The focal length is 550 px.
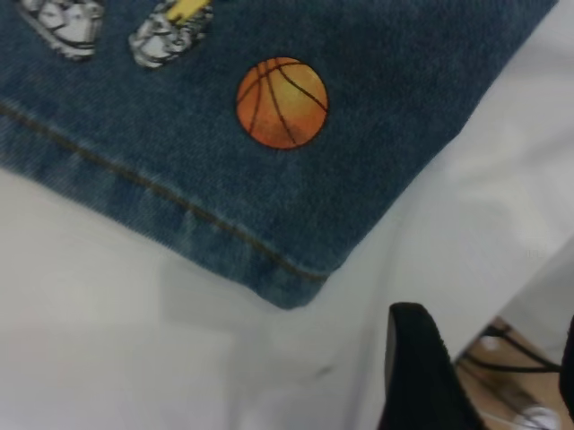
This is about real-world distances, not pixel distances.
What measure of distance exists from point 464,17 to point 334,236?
0.255ft

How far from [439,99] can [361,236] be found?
0.165 ft

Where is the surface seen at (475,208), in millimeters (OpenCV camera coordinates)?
(63, -4, 190)

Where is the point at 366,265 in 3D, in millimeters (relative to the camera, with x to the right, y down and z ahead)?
(26, 16, 192)

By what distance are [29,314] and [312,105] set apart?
0.123 m

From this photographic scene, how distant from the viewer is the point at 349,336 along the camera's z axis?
0.199 metres

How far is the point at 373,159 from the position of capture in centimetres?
17.6

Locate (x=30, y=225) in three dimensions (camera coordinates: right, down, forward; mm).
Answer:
(-87, 1, 183)

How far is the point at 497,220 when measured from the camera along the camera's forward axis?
19.1 cm

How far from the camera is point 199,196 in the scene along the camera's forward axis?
17.9 centimetres

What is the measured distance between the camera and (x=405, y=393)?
3.44 inches

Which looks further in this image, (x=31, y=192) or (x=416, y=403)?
(x=31, y=192)

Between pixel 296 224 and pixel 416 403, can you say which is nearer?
pixel 416 403

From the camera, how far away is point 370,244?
18.9 centimetres

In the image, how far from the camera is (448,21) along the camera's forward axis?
0.542 ft

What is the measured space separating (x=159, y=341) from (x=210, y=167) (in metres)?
0.068

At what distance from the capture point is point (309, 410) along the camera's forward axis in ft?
0.679

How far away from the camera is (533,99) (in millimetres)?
179

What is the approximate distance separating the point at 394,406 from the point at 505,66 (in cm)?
12.7

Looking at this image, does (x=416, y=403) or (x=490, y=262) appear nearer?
(x=416, y=403)

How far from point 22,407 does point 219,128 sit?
0.129m
